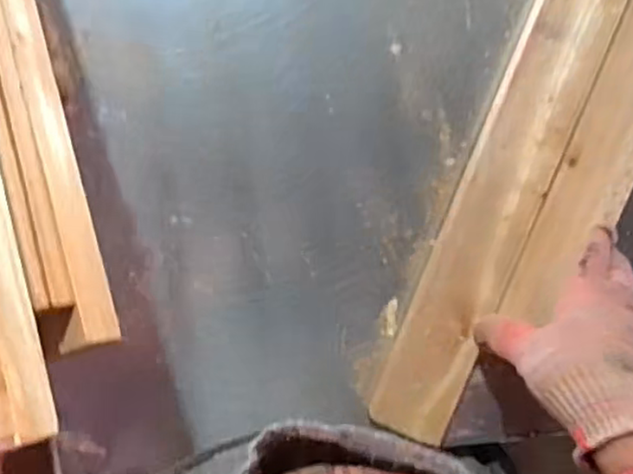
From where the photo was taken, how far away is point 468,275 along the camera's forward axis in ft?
1.676

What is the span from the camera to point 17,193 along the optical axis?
30.9 centimetres

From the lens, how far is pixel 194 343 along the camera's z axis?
0.504 meters

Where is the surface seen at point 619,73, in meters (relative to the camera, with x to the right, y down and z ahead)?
(0.223, -0.119, 0.512)

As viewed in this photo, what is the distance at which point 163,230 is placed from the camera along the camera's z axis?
49.5cm

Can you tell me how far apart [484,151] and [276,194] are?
157mm

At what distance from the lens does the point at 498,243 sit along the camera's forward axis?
19.91 inches

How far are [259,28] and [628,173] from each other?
0.293m

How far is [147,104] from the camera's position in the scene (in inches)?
19.19

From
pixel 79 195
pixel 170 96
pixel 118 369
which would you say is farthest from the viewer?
pixel 118 369

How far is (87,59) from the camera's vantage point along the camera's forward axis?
1.577ft

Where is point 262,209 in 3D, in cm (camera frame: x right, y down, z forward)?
(-4.0, -1.9, 50.0)

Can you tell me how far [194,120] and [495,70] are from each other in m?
0.229

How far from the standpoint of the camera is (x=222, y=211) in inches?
19.60

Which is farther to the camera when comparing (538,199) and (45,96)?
(538,199)

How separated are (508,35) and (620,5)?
0.262 feet

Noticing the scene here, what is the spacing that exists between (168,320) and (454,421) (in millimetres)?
239

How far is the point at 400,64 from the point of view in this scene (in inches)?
20.01

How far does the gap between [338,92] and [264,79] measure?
0.055 metres

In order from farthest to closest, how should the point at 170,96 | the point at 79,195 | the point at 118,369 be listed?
the point at 118,369, the point at 170,96, the point at 79,195

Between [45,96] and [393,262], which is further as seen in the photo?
[393,262]

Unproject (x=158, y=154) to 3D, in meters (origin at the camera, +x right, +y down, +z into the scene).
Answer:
(-0.113, -0.057, 0.490)
